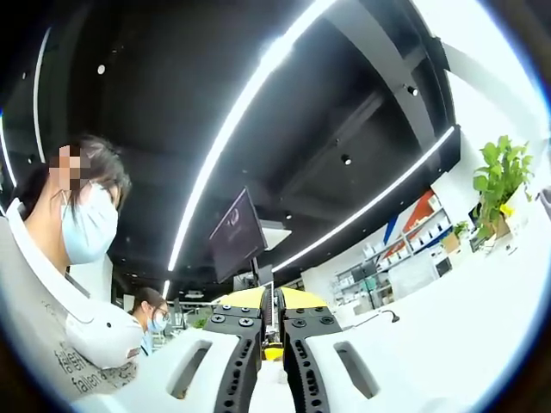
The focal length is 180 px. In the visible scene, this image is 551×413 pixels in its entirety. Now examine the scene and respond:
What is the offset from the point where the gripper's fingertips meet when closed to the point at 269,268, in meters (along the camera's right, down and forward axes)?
(-0.070, 0.736, 2.099)

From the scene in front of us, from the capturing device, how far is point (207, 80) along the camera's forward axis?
1.717 metres

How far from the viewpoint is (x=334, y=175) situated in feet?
10.648

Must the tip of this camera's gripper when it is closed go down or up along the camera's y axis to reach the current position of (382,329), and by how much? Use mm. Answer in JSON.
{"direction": "down", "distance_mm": 383}

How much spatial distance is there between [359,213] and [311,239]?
62.11 inches

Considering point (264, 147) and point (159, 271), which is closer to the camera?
point (264, 147)

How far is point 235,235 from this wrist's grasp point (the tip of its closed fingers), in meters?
0.914

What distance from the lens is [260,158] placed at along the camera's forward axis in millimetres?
2772

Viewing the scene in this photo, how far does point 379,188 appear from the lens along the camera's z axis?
3.738 metres

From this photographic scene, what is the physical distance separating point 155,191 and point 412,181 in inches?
228.59

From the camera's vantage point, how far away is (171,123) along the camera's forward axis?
203.1cm

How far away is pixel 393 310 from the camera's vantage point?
26.82 inches

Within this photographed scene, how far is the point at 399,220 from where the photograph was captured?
179.40 inches

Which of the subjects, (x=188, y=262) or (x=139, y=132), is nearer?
(x=139, y=132)

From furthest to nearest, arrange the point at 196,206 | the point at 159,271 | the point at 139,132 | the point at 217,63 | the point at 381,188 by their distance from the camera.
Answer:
the point at 159,271
the point at 381,188
the point at 196,206
the point at 139,132
the point at 217,63

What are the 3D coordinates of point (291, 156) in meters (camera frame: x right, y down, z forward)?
(0.283, -0.811, 2.816)

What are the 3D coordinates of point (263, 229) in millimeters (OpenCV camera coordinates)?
(-191, 436, 3516)

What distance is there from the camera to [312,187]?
3.386 m

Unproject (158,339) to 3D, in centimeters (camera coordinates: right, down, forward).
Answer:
(-252.1, 291.6, 257.4)

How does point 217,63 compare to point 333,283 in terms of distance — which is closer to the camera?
point 217,63

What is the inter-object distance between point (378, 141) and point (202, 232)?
407.7 centimetres

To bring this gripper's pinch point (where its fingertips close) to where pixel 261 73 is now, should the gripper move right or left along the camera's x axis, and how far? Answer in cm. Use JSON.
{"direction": "left", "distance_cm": 12.0}

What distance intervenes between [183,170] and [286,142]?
5.527 ft

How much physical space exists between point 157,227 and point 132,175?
1466 mm

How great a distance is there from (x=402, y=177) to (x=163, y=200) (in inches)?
188.16

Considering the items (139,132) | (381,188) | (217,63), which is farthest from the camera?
(381,188)

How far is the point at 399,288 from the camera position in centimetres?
116.7
